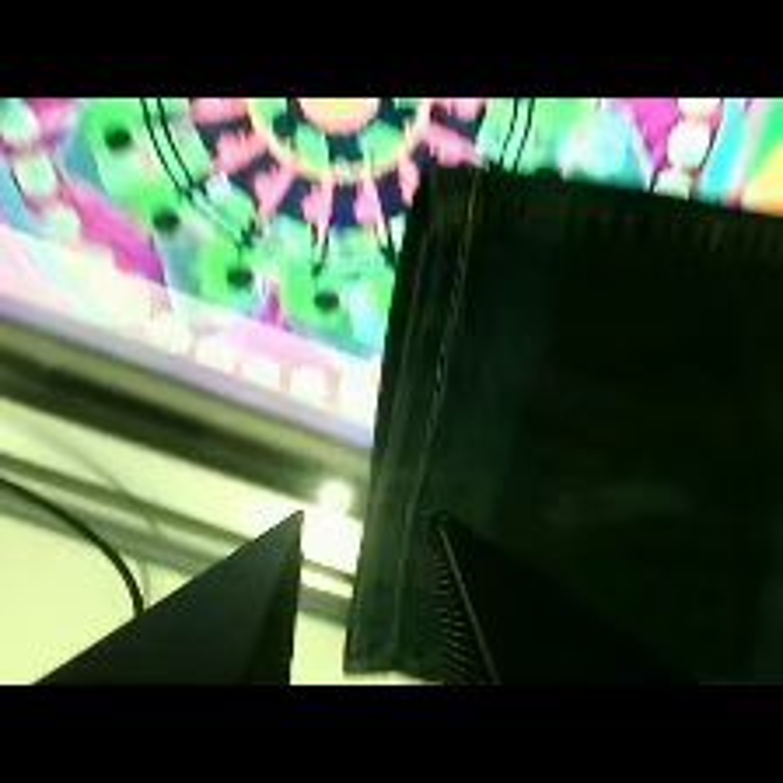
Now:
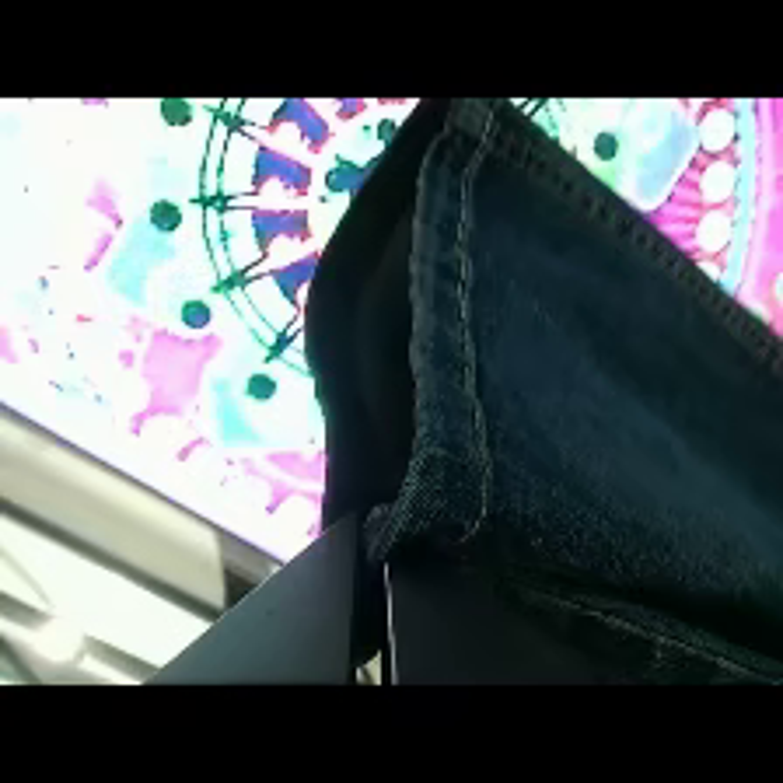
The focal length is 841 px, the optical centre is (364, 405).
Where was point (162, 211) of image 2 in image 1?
[103, 145]
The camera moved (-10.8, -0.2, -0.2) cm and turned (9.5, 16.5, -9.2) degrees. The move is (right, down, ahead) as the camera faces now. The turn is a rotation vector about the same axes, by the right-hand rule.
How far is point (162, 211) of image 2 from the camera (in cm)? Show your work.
In image 1: (103, 145)
Lens distortion: small
With the camera's turn undone = (103, 145) rotated by (-9.5, -16.5, 9.2) degrees = (-136, 206)
Disparity in x = -136 - 162 = -298 px
Pixels from centre = -136 - 364 = -500 px
Depth = (focal length × move right - pixels from centre × move ahead) / disparity = (841 × (-10.8) - (-500) × (-0.2)) / (-298) = (-9082.8 - 100) / (-298) = -9182.8 / (-298) = 30.8 cm
